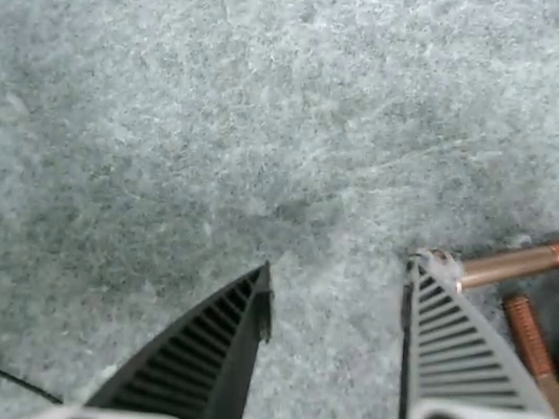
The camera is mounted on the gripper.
Q1. What's the depth of the spot at pixel (116, 295) in this frame (mm)?
A1. approximately 169 mm

Q2. Tell me which of the spot at pixel (378, 183) and the spot at pixel (543, 403) is more distant from the lens.
A2. the spot at pixel (378, 183)

Q3. the depth at the long bolt at (537, 260) (mm)?
A3. approximately 163 mm

Q4. i need the depth for the spot at pixel (9, 289)
(in mm)
A4. approximately 170 mm

Q5. Need to know the nearer one: the spot at pixel (117, 87) or the spot at pixel (503, 396).
A5. the spot at pixel (503, 396)

Q6. Distance of the spot at pixel (86, 287) from the lens (mm)?
A6. approximately 170 mm

